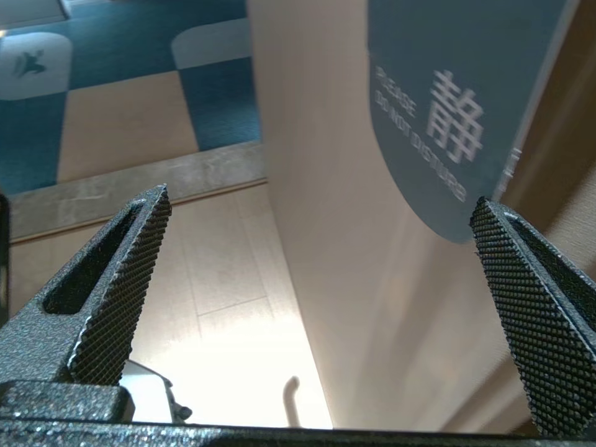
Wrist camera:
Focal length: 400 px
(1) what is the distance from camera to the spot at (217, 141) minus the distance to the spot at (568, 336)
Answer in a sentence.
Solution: Seen from the camera, the spot at (217, 141) lies further off than the spot at (568, 336) by about 1.524 m.
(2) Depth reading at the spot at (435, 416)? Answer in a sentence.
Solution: The estimated depth of the spot at (435, 416) from the camera is 0.342 m.
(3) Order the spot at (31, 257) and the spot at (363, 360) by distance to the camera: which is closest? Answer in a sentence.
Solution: Of the spot at (31, 257) and the spot at (363, 360), the shallower in depth is the spot at (363, 360).
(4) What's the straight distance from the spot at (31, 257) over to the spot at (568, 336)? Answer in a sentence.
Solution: From the spot at (31, 257) to the spot at (568, 336) it is 1.473 m.
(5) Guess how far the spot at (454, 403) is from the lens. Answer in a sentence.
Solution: The camera sees the spot at (454, 403) at a depth of 0.301 m.
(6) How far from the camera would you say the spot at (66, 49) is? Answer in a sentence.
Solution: In this image, the depth of the spot at (66, 49) is roughly 2.181 m.
